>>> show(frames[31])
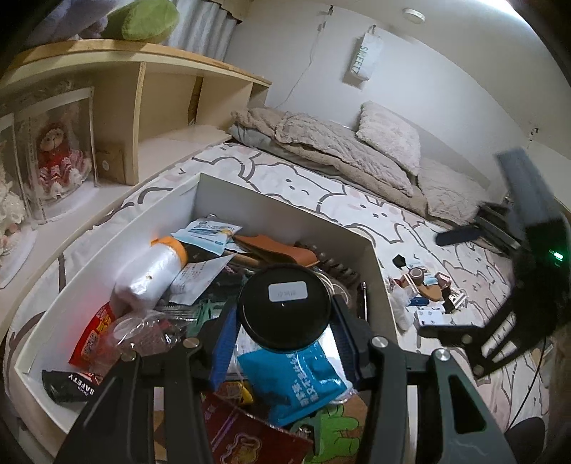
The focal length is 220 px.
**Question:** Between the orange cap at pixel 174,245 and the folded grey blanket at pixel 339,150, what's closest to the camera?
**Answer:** orange cap

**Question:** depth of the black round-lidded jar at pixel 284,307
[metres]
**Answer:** 0.108

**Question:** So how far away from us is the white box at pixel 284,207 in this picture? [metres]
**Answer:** 0.288

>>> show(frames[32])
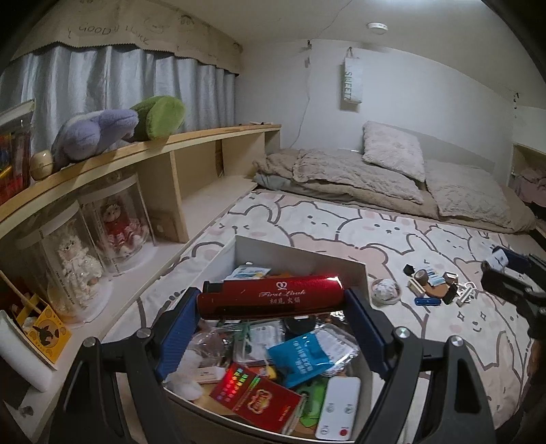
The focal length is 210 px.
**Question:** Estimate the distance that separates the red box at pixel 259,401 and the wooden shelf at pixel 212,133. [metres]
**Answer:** 0.628

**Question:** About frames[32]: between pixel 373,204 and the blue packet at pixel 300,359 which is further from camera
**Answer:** pixel 373,204

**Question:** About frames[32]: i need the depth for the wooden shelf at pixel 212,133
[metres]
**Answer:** 0.550

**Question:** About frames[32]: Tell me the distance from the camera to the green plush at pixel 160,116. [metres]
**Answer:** 0.330

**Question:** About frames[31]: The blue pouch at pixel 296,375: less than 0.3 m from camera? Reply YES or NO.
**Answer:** YES

